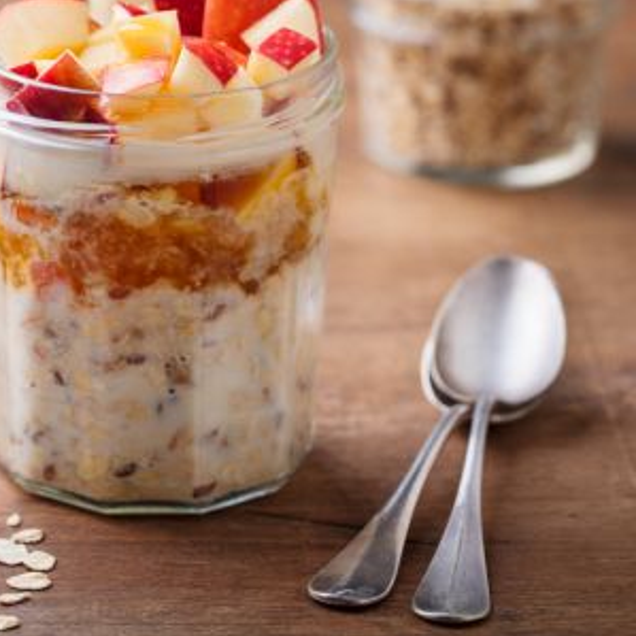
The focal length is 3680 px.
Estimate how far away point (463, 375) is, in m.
0.793
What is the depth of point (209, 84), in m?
0.782
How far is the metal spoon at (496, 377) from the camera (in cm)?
86.2
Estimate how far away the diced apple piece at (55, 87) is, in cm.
78.7
